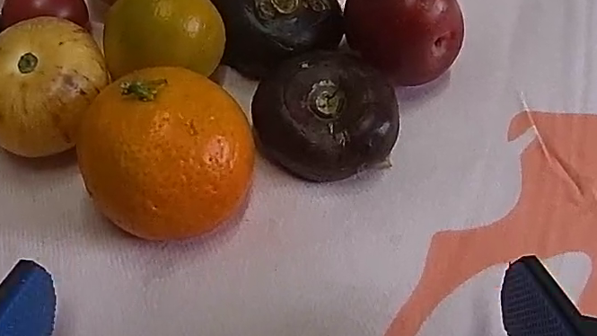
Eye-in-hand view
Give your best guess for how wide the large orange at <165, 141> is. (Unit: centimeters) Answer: 4cm or so.
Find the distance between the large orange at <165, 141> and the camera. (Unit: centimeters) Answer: Approximately 12cm.
